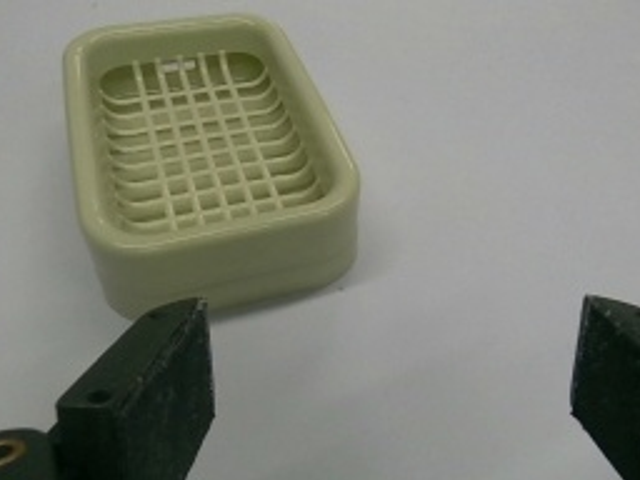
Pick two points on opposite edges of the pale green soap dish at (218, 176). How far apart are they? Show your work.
True span ≈ 8.3 cm
Opposite edges: (76, 178), (344, 144)
Apparent span = √((344 - 76)² + (178 - 144)²) = 270 px
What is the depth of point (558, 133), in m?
0.243
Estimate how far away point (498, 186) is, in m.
0.220
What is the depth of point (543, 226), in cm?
20.8
